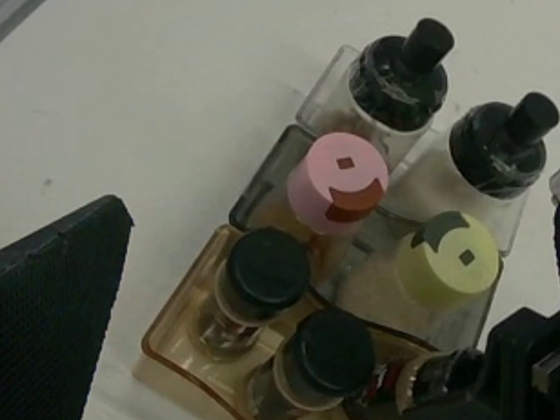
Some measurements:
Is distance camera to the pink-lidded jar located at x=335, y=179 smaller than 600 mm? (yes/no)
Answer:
yes
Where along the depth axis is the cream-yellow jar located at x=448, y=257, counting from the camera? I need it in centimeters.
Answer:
36.9
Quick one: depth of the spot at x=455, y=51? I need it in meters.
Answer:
0.594
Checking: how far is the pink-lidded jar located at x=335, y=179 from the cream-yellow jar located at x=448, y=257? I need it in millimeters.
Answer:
72
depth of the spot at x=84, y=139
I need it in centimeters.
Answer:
46.3
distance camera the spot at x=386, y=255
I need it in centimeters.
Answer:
41.4
